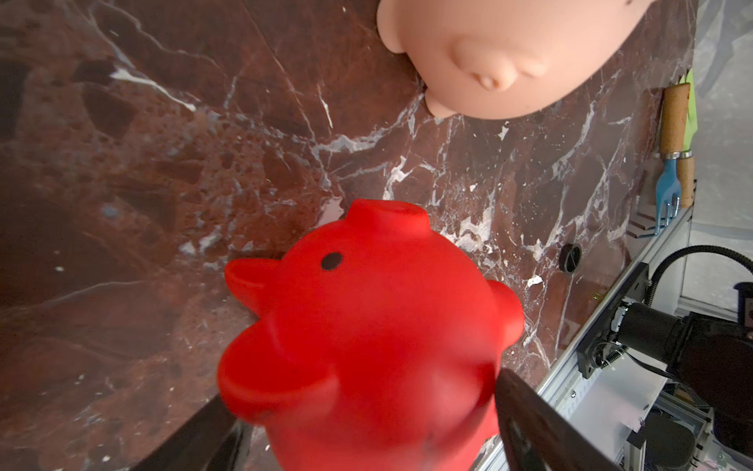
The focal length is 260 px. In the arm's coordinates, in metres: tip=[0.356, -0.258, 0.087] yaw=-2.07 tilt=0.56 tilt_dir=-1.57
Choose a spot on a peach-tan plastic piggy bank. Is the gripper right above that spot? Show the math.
Peach-tan plastic piggy bank: at (500, 56)
Going straight down, the gripper lands at: (375, 383)
Gap right in the picture ~ 0.053 m
Gap up in the picture ~ 0.108 m
Picture right, in the arm's axes = (cos(yaw), sin(yaw)) = (cos(-2.07), sin(-2.07)) = (-0.479, -0.878)
Picture up, in the arm's axes = (-sin(yaw), cos(yaw)) = (0.878, -0.479)
Move = gap right * picture right + gap up * picture up = 0.053 * (-0.479, -0.878) + 0.108 * (0.878, -0.479) = (0.069, -0.098) m
Target = tip + move = (0.356, -0.258) + (0.069, -0.098) = (0.425, -0.356) m
Length of the move = sqrt(0.069**2 + (-0.098)**2) = 0.120 m
Lined up (within 0.02 m)? 0.120 >= 0.02, so no
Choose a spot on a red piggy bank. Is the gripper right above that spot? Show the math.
Red piggy bank: at (362, 368)
Going straight down, the gripper lands at: (375, 383)
Gap right in the picture ~ -0.013 m
Gap up in the picture ~ 0.021 m
Picture right, in the arm's axes = (cos(yaw), sin(yaw)) = (cos(-2.07), sin(-2.07)) = (-0.479, -0.878)
Picture up, in the arm's axes = (-sin(yaw), cos(yaw)) = (0.878, -0.479)
Move = gap right * picture right + gap up * picture up = -0.013 * (-0.479, -0.878) + 0.021 * (0.878, -0.479) = (0.025, 0.001) m
Target = tip + move = (0.356, -0.258) + (0.025, 0.001) = (0.381, -0.257) m
Length of the move = sqrt(0.025**2 + 0.001**2) = 0.025 m
Lined up (within 0.02 m)? 0.025 >= 0.02, so no
